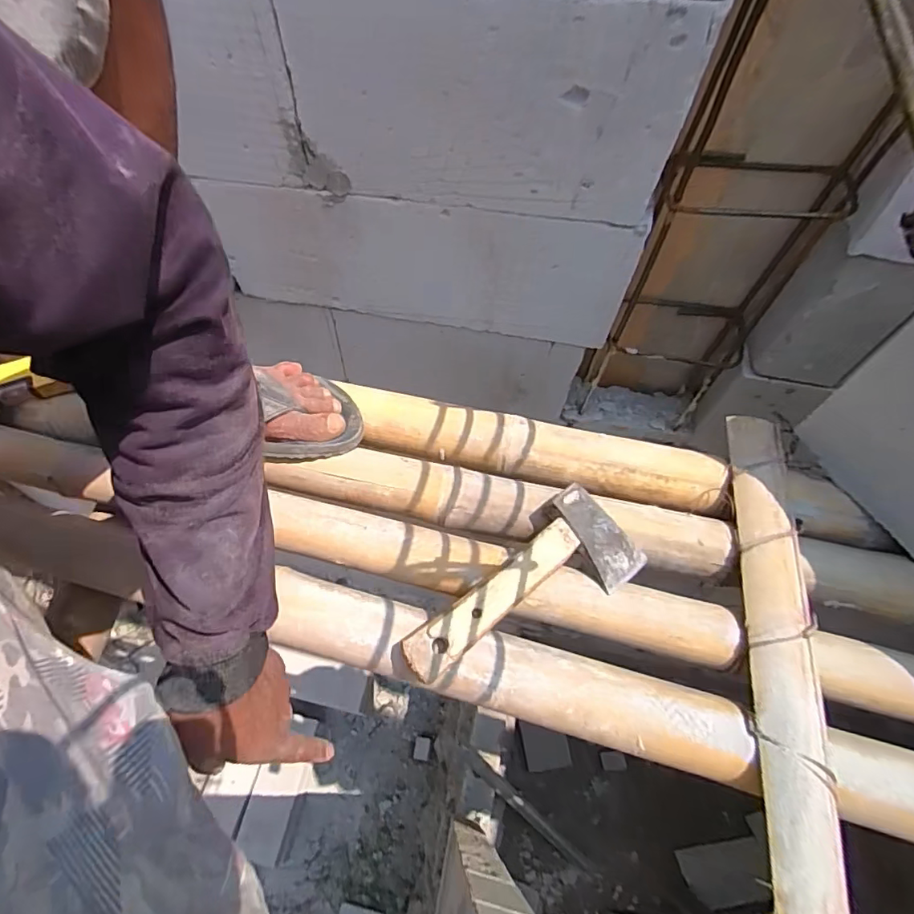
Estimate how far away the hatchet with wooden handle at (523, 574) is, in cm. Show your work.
Edge pixels: (418, 682), (613, 519)
Actual span ≈ 22.2 cm
Apparent span = √((613 − 418)² + (682 − 519)²) = 254 px
Focal length ≈ 510 px
Distance from the camera = focal length × actual span ÷ apparent span = 510 × 22.2 ÷ 254 = 44.6 cm
